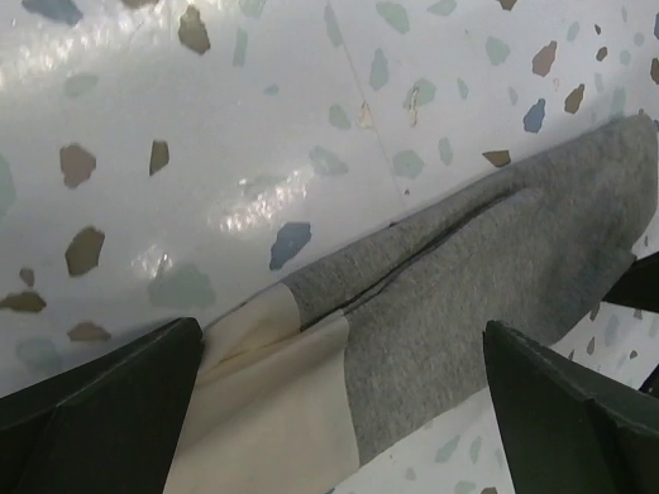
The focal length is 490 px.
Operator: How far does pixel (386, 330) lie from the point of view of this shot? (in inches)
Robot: 7.5 inches
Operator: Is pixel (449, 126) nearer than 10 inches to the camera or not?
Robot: yes
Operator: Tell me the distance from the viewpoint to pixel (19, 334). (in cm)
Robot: 13.2 centimeters
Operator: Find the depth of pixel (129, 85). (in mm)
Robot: 136 millimeters
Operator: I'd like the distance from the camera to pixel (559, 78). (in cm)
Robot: 22.7 centimeters
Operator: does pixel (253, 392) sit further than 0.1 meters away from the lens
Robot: yes
